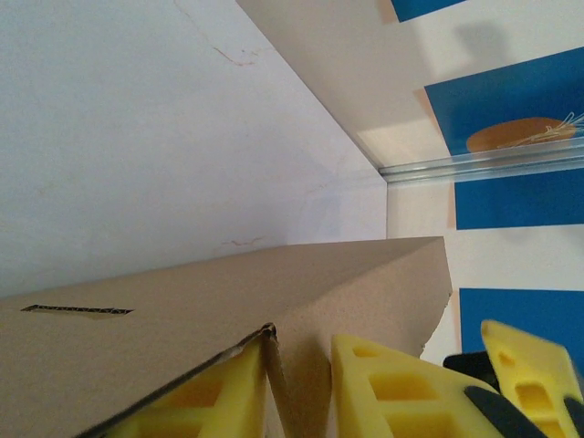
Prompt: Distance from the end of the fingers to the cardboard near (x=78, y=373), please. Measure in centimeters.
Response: About 5 cm straight-line.

